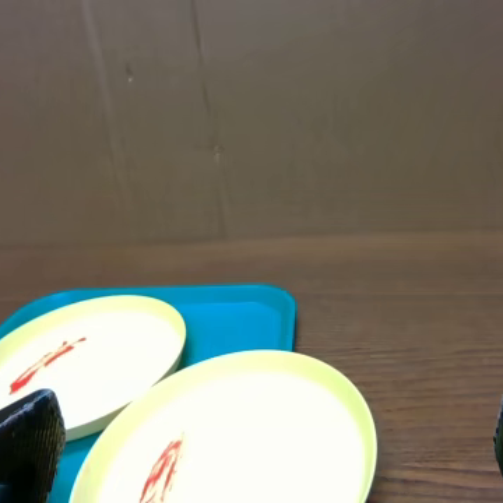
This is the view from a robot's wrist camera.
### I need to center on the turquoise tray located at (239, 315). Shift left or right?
Easy: left.

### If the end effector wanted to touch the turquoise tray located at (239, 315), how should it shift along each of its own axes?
Shift 40 mm to the left, 180 mm down and 319 mm forward.

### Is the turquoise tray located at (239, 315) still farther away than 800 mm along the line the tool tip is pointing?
Nope.

